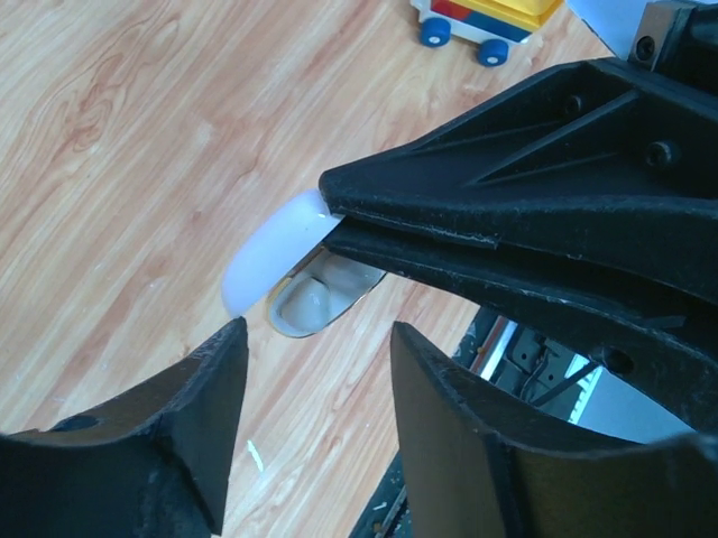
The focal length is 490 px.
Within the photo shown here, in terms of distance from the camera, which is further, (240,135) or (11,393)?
(240,135)

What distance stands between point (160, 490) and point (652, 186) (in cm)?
12.0

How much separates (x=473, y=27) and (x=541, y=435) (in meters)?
0.45

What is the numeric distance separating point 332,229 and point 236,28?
1.089 ft

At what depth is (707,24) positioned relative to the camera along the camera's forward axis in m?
0.12

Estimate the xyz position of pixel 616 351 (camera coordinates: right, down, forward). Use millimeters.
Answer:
(60, 19, 117)

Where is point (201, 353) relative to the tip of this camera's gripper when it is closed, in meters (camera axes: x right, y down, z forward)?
(-0.024, 0.001, -0.037)

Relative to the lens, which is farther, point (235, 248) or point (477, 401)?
point (235, 248)

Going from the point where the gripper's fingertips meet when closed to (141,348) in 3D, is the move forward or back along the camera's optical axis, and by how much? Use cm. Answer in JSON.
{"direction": "forward", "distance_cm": 20.7}

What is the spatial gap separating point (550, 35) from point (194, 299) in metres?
0.45

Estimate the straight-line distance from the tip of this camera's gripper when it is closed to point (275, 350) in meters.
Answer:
0.26

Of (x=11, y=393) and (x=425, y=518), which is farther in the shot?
(x=11, y=393)

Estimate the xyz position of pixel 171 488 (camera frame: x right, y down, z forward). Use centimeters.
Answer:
(-2.7, 3.2, 6.8)

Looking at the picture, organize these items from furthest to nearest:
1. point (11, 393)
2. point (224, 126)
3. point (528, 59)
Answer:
1. point (528, 59)
2. point (224, 126)
3. point (11, 393)

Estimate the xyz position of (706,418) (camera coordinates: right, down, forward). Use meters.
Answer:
(0.075, 0.032, 0.109)

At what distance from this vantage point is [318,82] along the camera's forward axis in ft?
1.36

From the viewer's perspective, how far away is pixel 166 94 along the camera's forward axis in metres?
0.37

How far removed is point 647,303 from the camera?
10.9 centimetres

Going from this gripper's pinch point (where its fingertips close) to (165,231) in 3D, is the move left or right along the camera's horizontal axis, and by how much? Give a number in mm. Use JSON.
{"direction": "left", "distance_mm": 137}

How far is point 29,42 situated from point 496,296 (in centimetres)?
38.2

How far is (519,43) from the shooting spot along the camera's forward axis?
1.646 feet

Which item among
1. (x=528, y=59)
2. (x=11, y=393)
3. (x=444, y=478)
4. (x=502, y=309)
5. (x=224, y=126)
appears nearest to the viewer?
(x=444, y=478)

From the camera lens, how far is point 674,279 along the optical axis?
99mm

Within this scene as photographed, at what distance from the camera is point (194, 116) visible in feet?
1.23

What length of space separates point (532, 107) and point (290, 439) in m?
0.34

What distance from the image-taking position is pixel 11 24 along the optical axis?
32.6 cm

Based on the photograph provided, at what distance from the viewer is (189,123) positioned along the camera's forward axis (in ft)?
1.22
